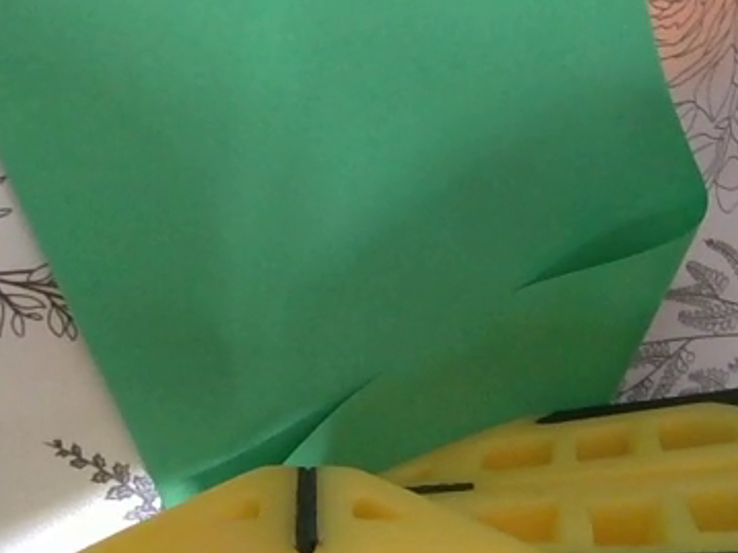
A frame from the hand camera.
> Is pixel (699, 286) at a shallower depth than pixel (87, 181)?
no
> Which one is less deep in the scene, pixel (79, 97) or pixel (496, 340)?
pixel (79, 97)
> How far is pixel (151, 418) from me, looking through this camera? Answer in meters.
0.100 m
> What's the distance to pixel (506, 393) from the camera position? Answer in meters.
0.128 m
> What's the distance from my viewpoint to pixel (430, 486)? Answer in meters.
0.113 m
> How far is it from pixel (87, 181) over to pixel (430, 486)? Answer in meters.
0.062 m
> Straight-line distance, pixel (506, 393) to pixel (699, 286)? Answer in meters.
0.046 m
